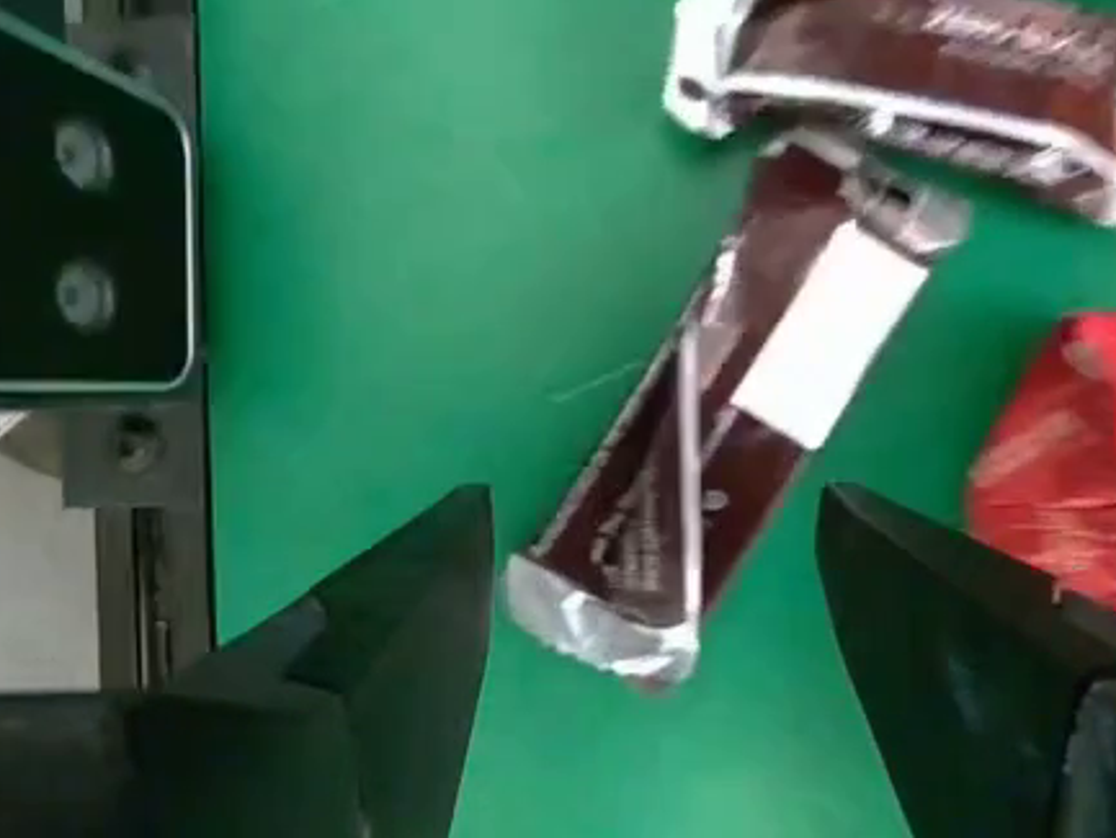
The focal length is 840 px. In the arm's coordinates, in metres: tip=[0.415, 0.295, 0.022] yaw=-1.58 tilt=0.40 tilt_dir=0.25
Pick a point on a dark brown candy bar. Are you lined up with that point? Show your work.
Dark brown candy bar: at (720, 437)
Spot straight below the gripper: (671, 509)
Offset right in the image ≈ 0.007 m
Offset up in the image ≈ 0.010 m
Image right, in the arm's axes = (cos(yaw), sin(yaw)) = (cos(-1.58), sin(-1.58)) = (-0.009, -1.000)
Image up, in the arm's axes = (-sin(yaw), cos(yaw)) = (1.000, -0.009)
Move = offset right × image right + offset up × image up = 0.007 × (-0.009, -1.000) + 0.010 × (1.000, -0.009) = (0.010, -0.007) m
Goal = tip + move = (0.415, 0.295) + (0.010, -0.007) = (0.425, 0.288) m
Distance to move = √(0.010² + (-0.007)²) = 0.012 m
Lined up (within 0.02 m)? 0.012 < 0.02, so yes
